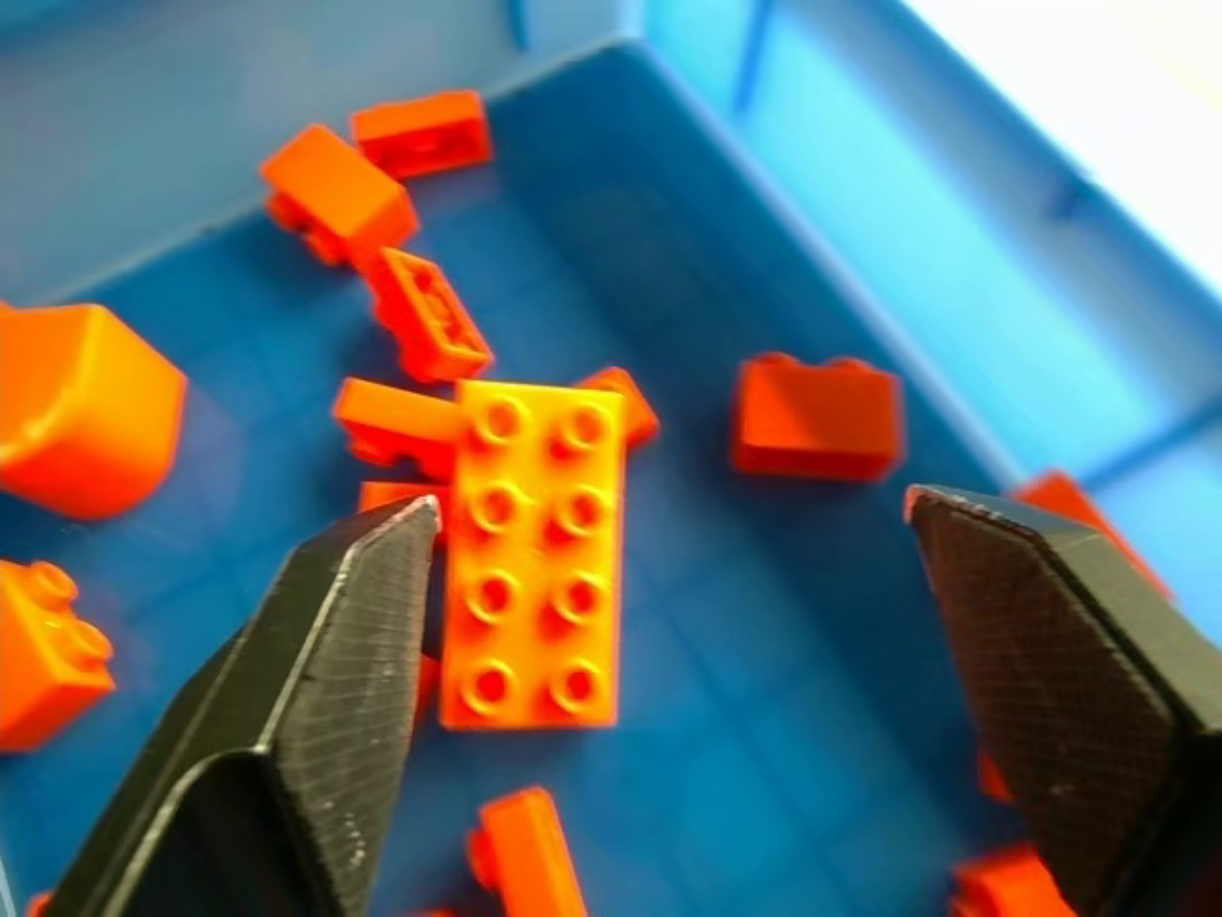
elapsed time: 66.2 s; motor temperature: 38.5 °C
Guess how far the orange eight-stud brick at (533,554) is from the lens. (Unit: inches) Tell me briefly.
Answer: It's roughly 5.4 in from the lens.
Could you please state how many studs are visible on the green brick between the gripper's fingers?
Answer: The brick is orange, not green; eight studs.
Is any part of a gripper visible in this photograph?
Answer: Yes, its two dark fingers.
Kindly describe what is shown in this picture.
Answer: Two dark gripper fingers extend into a blue container holding scattered orange and red toy bricks, with a studded brick lying between them.
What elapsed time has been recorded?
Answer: 66.2 s
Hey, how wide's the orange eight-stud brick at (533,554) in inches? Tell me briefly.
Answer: My estimate is 1.2 in.
